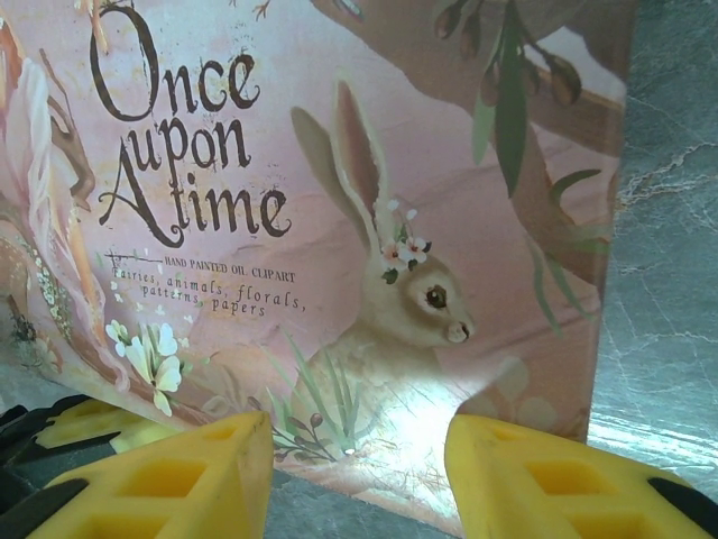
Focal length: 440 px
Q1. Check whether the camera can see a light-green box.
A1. no

Q2. Where in the image do you see the box, and how far from the camera (in cm)? Don't guess: give 'can't see it' if it isn't shown.
A2. column 337, row 225, 9 centimeters

Q3. Let me know the depth of the surface at column 628, row 162. Measure in cm. Round it.
A3. Depth: 13 centimeters.

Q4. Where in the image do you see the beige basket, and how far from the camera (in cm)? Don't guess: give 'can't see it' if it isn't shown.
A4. can't see it

Q5. How much distance separates the camera from the surface at column 103, row 19 in cm? Round it.
A5. 10 centimeters.

